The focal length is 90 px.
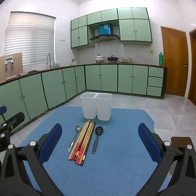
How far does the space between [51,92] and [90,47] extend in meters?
1.93

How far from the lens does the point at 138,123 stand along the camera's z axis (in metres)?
0.41

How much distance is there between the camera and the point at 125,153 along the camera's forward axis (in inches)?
10.21

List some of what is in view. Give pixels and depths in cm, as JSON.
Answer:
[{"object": "steel spoon", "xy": [78, 128], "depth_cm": 38.4}, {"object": "white twin bin", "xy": [96, 106], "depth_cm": 43.7}, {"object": "black spoon", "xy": [97, 139], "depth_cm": 32.8}]

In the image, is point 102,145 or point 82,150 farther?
point 102,145

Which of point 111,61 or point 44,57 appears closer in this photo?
point 44,57

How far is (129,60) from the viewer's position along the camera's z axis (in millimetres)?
1961

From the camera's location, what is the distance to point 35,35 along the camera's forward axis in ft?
4.43

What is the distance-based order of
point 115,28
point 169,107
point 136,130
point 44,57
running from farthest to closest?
1. point 115,28
2. point 44,57
3. point 169,107
4. point 136,130

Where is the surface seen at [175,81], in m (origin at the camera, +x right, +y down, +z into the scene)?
(2.203, -0.464, 1.904)

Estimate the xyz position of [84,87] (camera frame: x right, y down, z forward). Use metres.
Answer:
(-0.381, -0.281, 2.530)

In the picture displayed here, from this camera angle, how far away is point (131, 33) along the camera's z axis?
1667 mm

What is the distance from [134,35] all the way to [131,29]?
0.18 metres

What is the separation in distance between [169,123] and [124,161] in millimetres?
1253

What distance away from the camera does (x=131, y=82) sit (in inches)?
80.43

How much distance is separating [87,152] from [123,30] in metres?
2.38

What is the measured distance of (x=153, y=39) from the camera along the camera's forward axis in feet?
5.85

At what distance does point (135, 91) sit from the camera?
2.06m
